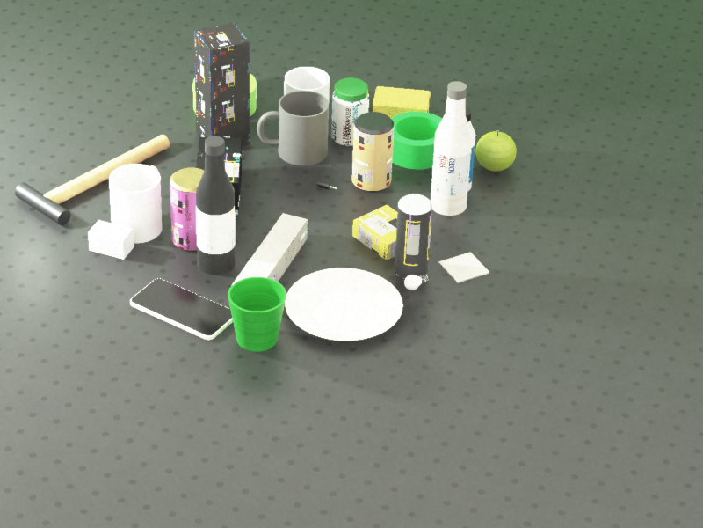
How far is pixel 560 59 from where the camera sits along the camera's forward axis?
11.808 feet

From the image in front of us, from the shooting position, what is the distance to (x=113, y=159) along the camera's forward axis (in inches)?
127.73

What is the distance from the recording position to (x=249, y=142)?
3333 mm

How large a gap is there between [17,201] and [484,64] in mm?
929

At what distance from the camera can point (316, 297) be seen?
2993mm

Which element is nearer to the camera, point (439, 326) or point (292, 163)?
point (439, 326)

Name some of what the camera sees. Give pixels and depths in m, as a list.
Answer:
- phone (183, 309): 2.954 m
- box (222, 83): 3.238 m

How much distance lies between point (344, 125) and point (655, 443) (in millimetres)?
866

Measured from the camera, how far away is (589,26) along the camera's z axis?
3699mm

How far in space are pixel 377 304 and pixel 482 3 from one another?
98.6cm

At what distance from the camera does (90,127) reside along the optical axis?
11.046 ft

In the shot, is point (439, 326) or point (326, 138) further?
point (326, 138)

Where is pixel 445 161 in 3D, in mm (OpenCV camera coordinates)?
(153, -166, 3125)

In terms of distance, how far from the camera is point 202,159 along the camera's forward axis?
316.8cm

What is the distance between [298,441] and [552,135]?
917mm

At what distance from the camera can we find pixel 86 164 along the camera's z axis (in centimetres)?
327.5

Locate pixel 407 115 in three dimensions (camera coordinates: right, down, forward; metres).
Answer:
(0.096, -0.256, 3.338)

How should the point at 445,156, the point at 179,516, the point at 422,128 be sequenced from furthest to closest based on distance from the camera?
1. the point at 422,128
2. the point at 445,156
3. the point at 179,516
